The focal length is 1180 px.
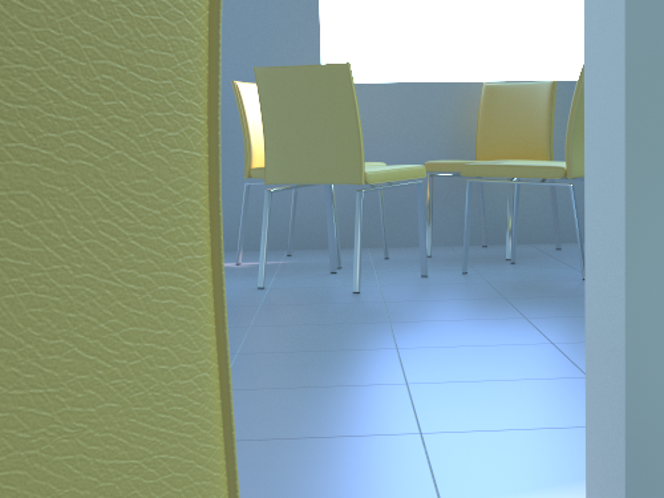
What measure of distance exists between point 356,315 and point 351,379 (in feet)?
2.80

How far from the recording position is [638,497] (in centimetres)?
78

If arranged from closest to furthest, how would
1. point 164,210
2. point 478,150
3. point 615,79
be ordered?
1. point 164,210
2. point 615,79
3. point 478,150

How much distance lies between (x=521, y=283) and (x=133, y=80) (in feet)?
11.5

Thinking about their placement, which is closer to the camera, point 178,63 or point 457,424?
point 178,63

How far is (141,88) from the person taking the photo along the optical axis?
31 cm

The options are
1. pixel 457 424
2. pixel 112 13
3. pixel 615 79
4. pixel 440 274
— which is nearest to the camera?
pixel 112 13

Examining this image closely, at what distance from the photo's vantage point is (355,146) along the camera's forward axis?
3.62 meters

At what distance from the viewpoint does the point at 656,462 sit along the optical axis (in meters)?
0.78

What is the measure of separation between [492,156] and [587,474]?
407 cm

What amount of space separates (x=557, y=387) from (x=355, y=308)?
118 cm

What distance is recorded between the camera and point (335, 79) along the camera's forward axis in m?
3.57

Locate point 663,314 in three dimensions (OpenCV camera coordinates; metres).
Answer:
(0.22, 0.04, 0.77)

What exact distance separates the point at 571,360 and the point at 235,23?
3028 mm

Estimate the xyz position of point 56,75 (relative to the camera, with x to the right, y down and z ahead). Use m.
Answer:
(-0.06, -0.04, 0.29)

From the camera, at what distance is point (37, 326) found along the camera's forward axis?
29 cm

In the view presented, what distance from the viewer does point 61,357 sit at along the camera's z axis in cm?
30

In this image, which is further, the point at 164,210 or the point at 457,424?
the point at 457,424

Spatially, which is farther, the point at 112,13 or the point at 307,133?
the point at 307,133

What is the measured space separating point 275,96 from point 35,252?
3446 millimetres

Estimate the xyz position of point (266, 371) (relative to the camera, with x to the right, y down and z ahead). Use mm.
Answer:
(-132, 249, 2422)

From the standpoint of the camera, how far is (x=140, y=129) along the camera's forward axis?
1.01 ft

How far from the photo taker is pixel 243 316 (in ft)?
10.5
